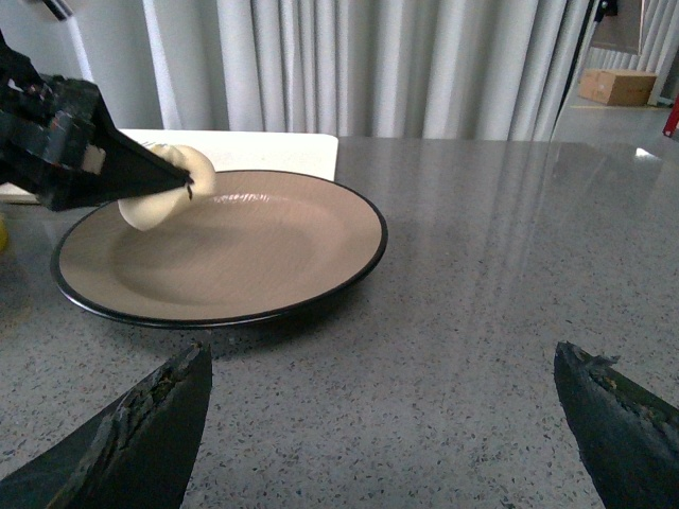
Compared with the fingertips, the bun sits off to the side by 121mm left.
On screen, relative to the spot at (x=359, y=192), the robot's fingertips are lower.
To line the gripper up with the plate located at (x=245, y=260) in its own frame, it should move 81mm left and 94mm down.
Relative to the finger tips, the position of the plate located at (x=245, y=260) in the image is higher.
